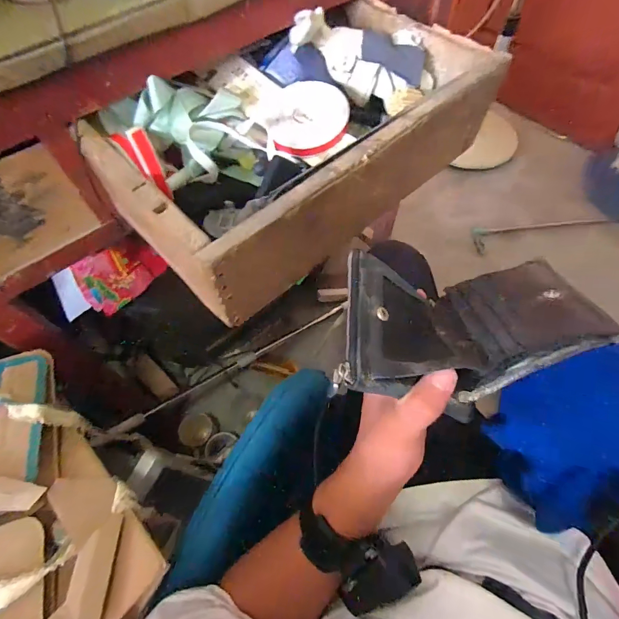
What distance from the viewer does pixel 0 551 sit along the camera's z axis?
36.9 cm

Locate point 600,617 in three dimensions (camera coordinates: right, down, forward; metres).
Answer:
(0.232, 0.246, 0.295)

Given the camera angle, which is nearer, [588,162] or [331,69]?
[331,69]

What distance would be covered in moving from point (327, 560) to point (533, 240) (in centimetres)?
123.1

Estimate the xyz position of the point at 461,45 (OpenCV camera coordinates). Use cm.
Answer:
(17.9, -31.2, 44.3)

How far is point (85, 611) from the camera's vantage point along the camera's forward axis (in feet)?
0.95

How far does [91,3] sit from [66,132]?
11.2 centimetres

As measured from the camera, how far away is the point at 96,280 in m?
0.63

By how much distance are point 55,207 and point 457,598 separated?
522 mm

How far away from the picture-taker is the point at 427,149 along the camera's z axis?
0.41 metres

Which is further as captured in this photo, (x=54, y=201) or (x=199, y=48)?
(x=199, y=48)

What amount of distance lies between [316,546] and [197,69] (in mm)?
517

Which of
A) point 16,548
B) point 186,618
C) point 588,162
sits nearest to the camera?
point 186,618

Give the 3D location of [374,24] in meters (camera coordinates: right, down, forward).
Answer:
(0.085, -0.372, 0.489)

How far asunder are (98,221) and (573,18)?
156.7 centimetres

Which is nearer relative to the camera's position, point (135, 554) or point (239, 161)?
point (135, 554)

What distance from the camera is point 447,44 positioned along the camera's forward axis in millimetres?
447

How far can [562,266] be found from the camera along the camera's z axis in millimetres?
1145

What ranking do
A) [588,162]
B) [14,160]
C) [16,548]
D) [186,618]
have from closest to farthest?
[186,618] < [14,160] < [16,548] < [588,162]

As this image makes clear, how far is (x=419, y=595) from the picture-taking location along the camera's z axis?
28.9 cm

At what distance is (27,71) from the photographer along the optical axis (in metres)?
0.30

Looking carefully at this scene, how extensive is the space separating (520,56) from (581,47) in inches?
7.07

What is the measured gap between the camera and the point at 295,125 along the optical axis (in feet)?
1.32
